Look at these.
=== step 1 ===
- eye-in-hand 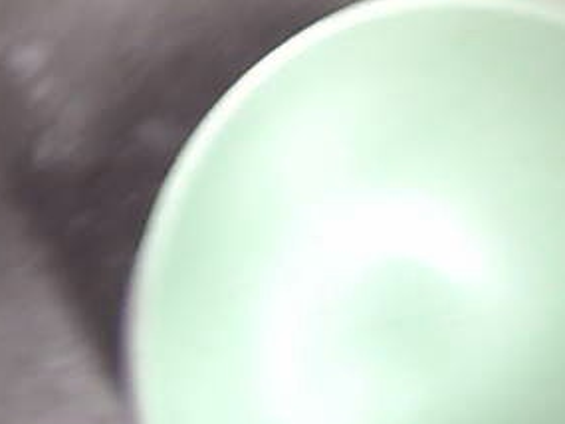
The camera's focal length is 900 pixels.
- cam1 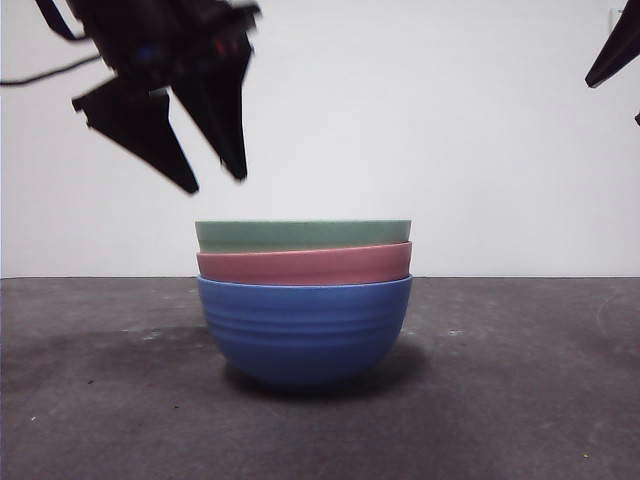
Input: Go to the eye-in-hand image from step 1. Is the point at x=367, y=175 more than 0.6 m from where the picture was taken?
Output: No
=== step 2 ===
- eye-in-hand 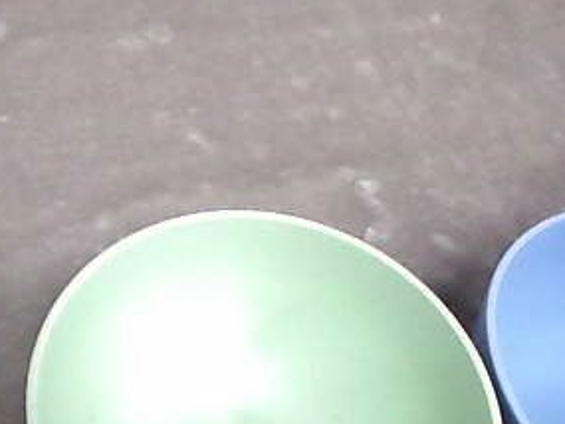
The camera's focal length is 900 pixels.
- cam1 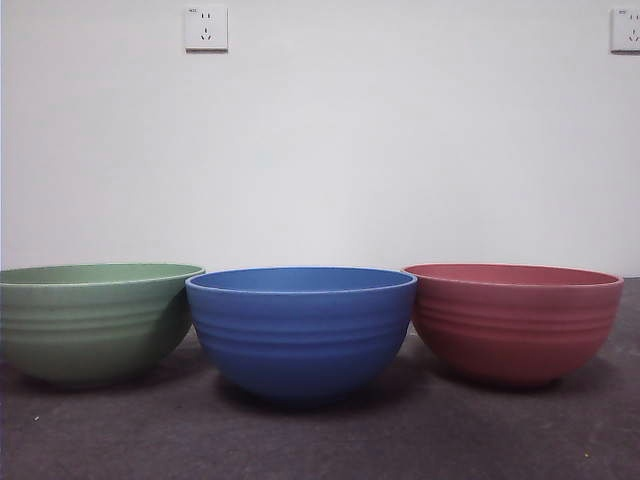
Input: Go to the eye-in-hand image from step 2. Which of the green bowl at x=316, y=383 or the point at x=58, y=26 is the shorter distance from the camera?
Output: Pretty sure it's the green bowl at x=316, y=383.
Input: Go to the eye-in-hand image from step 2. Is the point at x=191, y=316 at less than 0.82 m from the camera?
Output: Yes
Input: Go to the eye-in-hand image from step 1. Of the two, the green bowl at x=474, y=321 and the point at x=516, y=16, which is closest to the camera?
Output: Closer: the point at x=516, y=16
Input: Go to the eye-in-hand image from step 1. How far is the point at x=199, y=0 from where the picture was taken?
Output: I'd say 0.305 m.
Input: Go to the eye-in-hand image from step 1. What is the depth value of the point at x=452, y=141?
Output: The camera is 0.252 m from the point at x=452, y=141.
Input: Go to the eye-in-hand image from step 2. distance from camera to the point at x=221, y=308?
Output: Maybe 0.343 m.
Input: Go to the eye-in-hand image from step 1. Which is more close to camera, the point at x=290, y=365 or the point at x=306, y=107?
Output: The point at x=306, y=107 is closer.
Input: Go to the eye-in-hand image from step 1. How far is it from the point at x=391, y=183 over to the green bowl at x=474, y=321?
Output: Estimated: 0.055 m.
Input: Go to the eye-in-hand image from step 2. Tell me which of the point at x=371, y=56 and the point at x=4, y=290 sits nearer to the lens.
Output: The closer one is the point at x=4, y=290.
